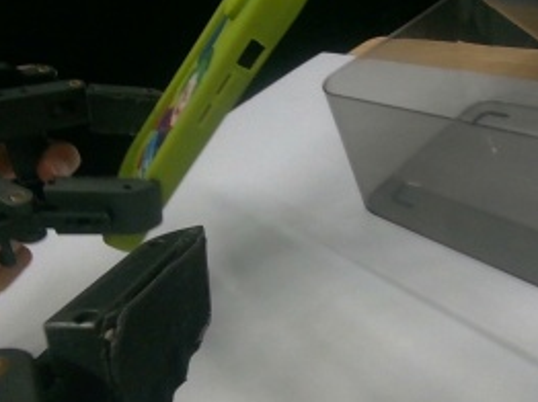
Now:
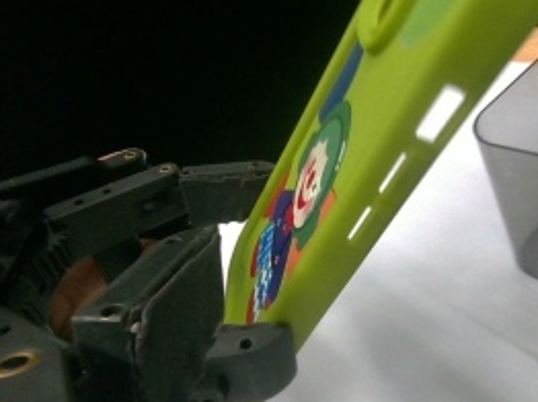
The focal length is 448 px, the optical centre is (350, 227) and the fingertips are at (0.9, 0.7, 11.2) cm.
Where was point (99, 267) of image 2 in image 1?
[9, 156]
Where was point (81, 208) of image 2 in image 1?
[1, 99]
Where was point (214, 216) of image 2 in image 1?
[113, 125]
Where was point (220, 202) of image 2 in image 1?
[118, 114]
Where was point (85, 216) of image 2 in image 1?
[4, 107]
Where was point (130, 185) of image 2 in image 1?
[43, 90]
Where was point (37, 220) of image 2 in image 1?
out of view
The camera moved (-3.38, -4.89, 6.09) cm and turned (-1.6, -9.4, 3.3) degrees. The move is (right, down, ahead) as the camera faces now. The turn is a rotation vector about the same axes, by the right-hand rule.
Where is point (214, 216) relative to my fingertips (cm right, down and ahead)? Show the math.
Match in image 1: (113, 125)
Lens distortion: small
Corrected for the turn = (113, 125) rotated by (1.6, 9.4, -3.3) degrees = (194, 130)
Shift in y = 130 - 216 = -86 px
Pixels from centre = 130 - 227 = -97 px
Depth = (focal length · move down - pixels from centre · move ahead) / shift = (448 · (-4.89) - (-97) · 6.09) / (-86) = (-2190.72 - (-590.73)) / (-86) = -1599.99 / (-86) = 18.6 cm
Right of the camera = (x - centre x) · depth / focal length = (214 - 350) · 18.6 / 448 = -5.6 cm
Down from the camera = (y - centre y) · depth / focal length = (216 - 227) · 18.6 / 448 = -0.5 cm
From the fingertips = (right, down, depth) - fingertips = (-5.6, -0.5, 18.6) - (0.9, 0.7, 11.2) = (-6.5, -1.2, 7.4) cm
Would the fingertips close on that exact spot? no
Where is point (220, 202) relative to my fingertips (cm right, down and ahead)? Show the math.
Match in image 1: (118, 114)
Lens distortion: small
Corrected for the turn = (118, 114) rotated by (1.6, 9.4, -3.3) degrees = (197, 119)
Shift in y = 119 - 202 = -83 px
Pixels from centre = 119 - 227 = -108 px
Depth = (focal length · move down - pixels from centre · move ahead) / shift = (448 · (-4.89) - (-108) · 6.09) / (-83) = (-2190.72 - (-657.72)) / (-83) = -1533 / (-83) = 18.5 cm
Right of the camera = (x - centre x) · depth / focal length = (220 - 350) · 18.5 / 448 = -5.4 cm
Down from the camera = (y - centre y) · depth / focal length = (202 - 227) · 18.5 / 448 = -1.0 cm
From the fingertips = (right, down, depth) - fingertips = (-5.4, -1.0, 18.5) - (0.9, 0.7, 11.2) = (-6.3, -1.7, 7.3) cm
Would the fingertips close on that exact spot? no
